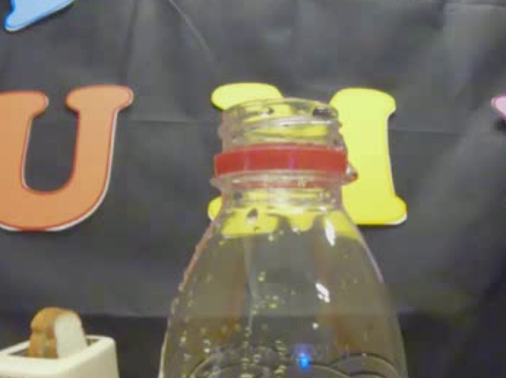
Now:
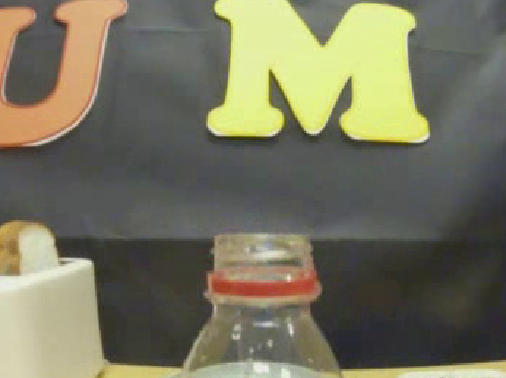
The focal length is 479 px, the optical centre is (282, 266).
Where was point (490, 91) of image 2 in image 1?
[464, 168]
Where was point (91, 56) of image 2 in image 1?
[102, 145]
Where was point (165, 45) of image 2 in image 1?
[169, 136]
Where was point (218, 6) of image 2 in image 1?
[215, 96]
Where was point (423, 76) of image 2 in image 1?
[401, 159]
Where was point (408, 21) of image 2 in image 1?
[389, 104]
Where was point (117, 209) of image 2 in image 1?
[132, 289]
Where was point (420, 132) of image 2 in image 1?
[398, 214]
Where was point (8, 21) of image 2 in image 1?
[22, 105]
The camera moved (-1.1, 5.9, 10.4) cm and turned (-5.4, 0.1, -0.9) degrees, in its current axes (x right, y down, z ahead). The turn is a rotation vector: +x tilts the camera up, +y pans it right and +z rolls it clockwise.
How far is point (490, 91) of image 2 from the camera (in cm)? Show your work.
In image 1: (464, 168)
Lens distortion: too large to triangulate
Depth: about 70.2 cm
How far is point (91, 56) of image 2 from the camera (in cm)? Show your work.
In image 1: (102, 145)
Lens distortion: too large to triangulate
Depth: about 64.1 cm
